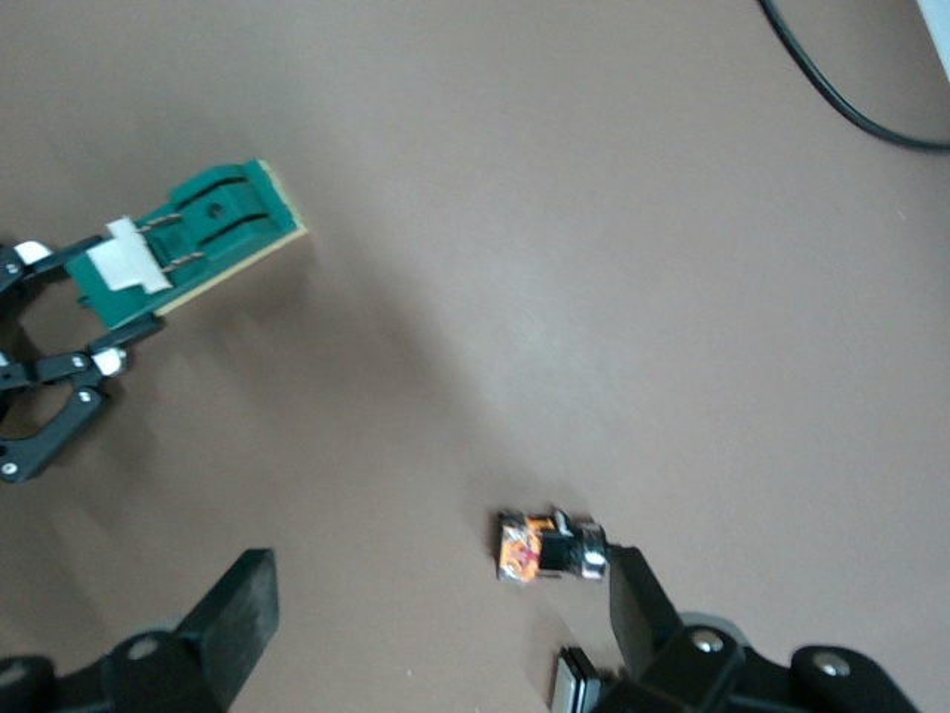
In which direction, left or right, would the switch need to slide to be horizontally centred in this wrist-camera image? Format: JSON
=> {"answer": "right"}
Which 3D move takes the switch at pixel x=199, y=236 to the small orange-and-black push button at pixel x=542, y=545, stated as camera left/right, up/down and forward/back distances? Use cm. Positive means left and down and forward. Format: JSON
=> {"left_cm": -18.4, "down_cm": 17.7, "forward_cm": 5.0}
Given a maximum jaw aperture of 5 cm, is the small orange-and-black push button narrow enough to be grasped between the jaws? Format: JSON
=> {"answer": true}
